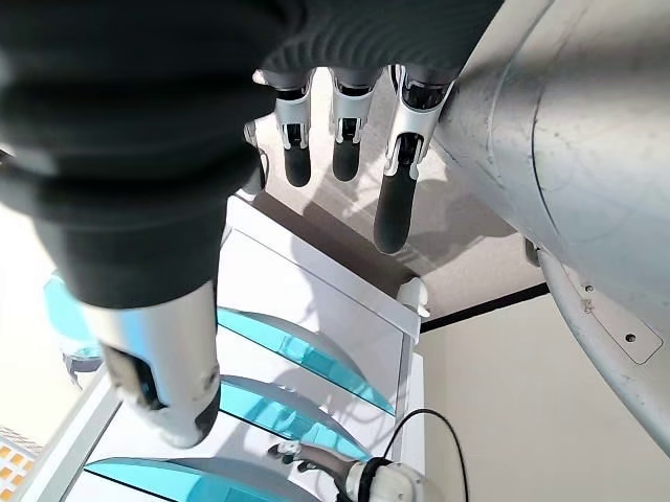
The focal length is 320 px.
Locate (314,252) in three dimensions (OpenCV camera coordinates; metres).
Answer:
(-0.035, 0.000, 0.734)

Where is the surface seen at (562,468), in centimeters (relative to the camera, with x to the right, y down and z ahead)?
(43.3, 40.1, 59.6)

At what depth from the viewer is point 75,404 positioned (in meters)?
0.426

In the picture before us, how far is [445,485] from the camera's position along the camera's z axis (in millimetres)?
742

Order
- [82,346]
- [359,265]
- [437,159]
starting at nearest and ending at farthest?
[82,346]
[437,159]
[359,265]

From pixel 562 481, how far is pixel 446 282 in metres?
0.500

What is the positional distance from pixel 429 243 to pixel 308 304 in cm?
39.7

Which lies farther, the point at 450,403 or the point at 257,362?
the point at 450,403

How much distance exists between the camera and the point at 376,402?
666 millimetres

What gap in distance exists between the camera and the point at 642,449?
0.525m

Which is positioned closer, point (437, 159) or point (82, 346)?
point (82, 346)

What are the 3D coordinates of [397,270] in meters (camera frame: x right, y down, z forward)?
(0.202, 0.054, 0.962)

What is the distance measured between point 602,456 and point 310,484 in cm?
51.2

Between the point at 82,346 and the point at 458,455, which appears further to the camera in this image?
the point at 458,455

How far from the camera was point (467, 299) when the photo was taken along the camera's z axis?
0.982m

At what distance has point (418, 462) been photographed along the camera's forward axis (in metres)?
0.785

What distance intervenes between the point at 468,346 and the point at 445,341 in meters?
0.090

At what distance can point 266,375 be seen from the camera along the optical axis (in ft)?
1.823

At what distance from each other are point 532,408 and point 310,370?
1.631 ft

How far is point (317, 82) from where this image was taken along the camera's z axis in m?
0.650

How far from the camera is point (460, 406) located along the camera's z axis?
835 millimetres

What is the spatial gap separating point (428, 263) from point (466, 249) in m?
0.109

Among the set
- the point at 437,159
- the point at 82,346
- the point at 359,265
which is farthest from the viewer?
the point at 359,265
